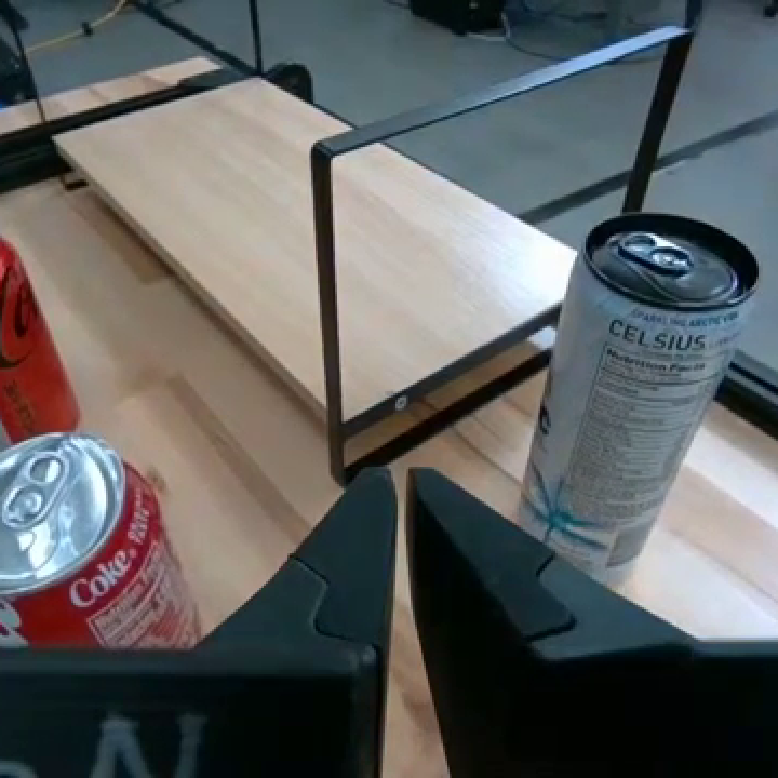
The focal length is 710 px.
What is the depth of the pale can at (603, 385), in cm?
23.4
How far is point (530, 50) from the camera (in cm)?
310.7
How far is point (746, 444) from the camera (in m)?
0.369
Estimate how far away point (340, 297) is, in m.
0.398
